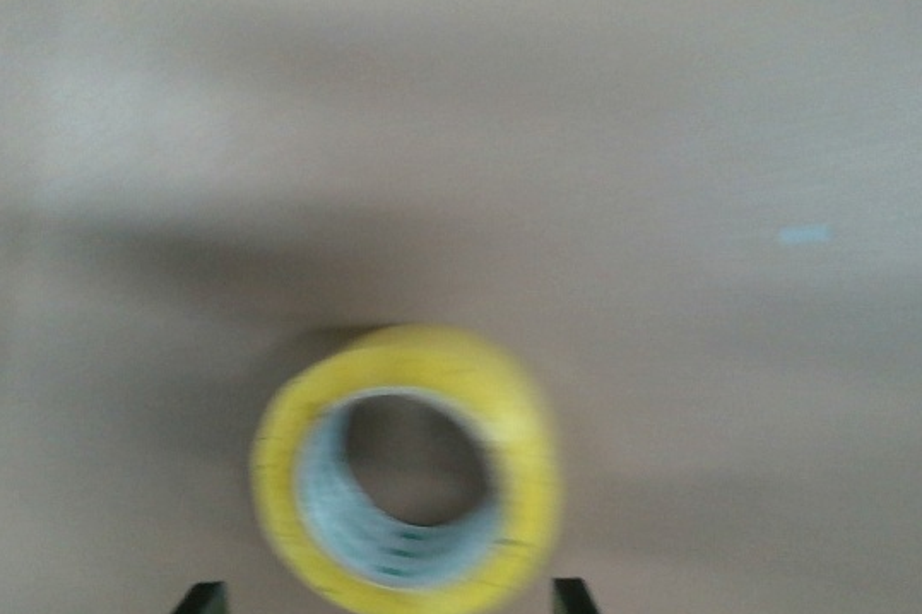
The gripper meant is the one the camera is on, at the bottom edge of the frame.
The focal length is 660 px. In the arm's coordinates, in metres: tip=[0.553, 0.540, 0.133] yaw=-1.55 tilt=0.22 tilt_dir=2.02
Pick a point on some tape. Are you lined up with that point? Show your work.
Tape: pixel (407, 472)
Spot straight below the gripper: (463, 441)
Gap right in the image ≈ -0.024 m
Gap up in the image ≈ -0.015 m
Image right, in the arm's axes = (cos(yaw), sin(yaw)) = (cos(-1.55), sin(-1.55)) = (0.021, -1.000)
Image up, in the arm's axes = (-sin(yaw), cos(yaw)) = (1.000, 0.021)
Move = gap right · image right + gap up · image up = -0.024 · (0.021, -1.000) + (-0.015) · (1.000, 0.021) = (-0.016, 0.024) m
Goal = tip + move = (0.553, 0.540) + (-0.016, 0.024) = (0.537, 0.564) m
Length of the move = √((-0.016)² + 0.024²) = 0.029 m
Lined up (within 0.02 m)? 0.029 ≥ 0.02, so no
